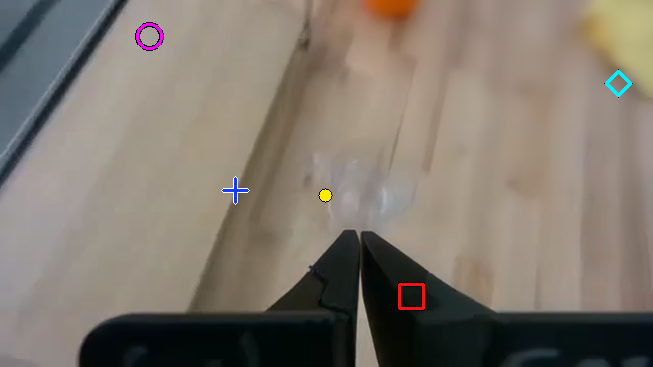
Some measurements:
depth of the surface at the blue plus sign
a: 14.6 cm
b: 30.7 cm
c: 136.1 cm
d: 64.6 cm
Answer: b
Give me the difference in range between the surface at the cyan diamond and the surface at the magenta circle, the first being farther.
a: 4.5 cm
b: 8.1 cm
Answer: b
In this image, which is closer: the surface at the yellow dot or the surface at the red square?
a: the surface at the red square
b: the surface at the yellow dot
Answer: a
